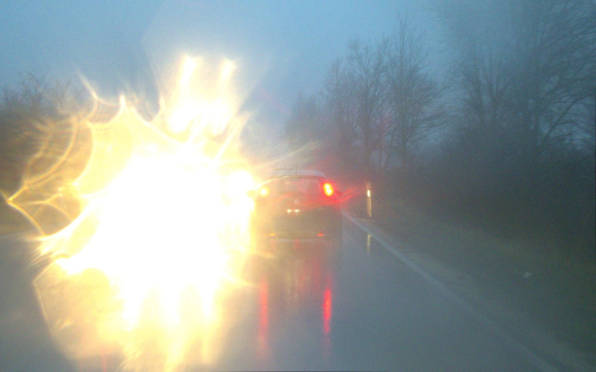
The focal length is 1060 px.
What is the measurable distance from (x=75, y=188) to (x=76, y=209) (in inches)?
24.5

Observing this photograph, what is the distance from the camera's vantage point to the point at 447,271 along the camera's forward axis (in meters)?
15.5

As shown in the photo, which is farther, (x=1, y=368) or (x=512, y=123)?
(x=512, y=123)

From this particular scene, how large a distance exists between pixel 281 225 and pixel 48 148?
97.5 feet

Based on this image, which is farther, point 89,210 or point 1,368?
point 89,210

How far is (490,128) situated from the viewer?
107 ft

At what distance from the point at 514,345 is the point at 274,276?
9.02 metres

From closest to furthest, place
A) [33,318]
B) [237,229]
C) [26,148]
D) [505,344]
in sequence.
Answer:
1. [505,344]
2. [33,318]
3. [237,229]
4. [26,148]

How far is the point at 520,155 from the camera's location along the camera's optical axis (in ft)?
88.8

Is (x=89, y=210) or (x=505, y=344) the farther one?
(x=89, y=210)

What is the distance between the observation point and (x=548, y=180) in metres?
27.0

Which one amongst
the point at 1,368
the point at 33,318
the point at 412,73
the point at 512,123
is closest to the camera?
the point at 1,368

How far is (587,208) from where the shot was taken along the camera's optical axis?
1985 cm

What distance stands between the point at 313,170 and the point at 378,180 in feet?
44.7

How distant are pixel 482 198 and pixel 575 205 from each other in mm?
11264

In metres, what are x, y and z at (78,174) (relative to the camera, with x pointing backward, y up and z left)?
(-31.52, 0.24, 6.46)

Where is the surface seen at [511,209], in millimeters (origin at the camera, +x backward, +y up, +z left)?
(-26666, -667, -5393)

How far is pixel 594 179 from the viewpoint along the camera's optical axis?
20.0 metres

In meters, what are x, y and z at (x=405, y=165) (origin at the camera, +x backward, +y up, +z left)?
(-50.48, 0.78, -5.19)

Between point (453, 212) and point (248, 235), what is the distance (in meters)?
15.8

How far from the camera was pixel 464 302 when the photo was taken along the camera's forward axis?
12036 mm

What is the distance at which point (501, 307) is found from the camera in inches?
471

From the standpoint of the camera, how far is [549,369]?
807 centimetres
